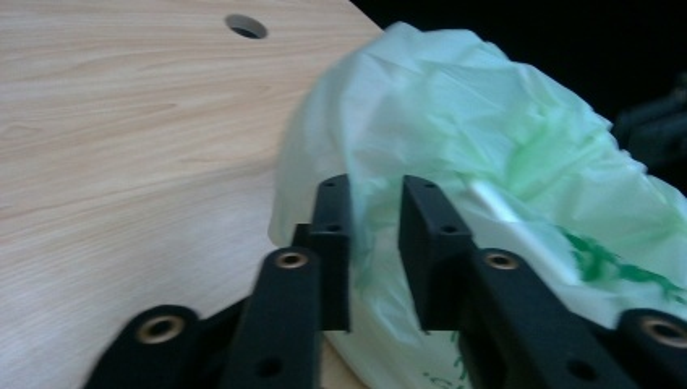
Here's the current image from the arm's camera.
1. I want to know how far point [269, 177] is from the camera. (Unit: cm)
28 centimetres
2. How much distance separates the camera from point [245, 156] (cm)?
29 centimetres
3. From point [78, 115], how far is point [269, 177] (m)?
0.14 metres
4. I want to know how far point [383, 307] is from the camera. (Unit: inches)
5 inches
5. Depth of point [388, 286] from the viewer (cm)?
12 centimetres
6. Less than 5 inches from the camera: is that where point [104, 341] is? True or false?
false
